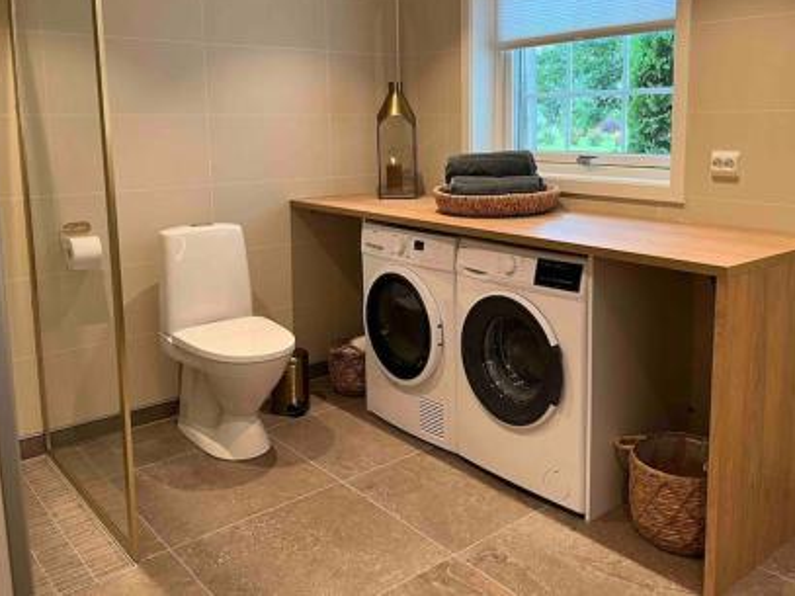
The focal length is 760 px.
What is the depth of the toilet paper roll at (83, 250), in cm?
225.6
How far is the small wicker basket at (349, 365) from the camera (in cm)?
341.4
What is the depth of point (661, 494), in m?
2.17
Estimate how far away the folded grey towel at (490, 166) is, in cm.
292.0
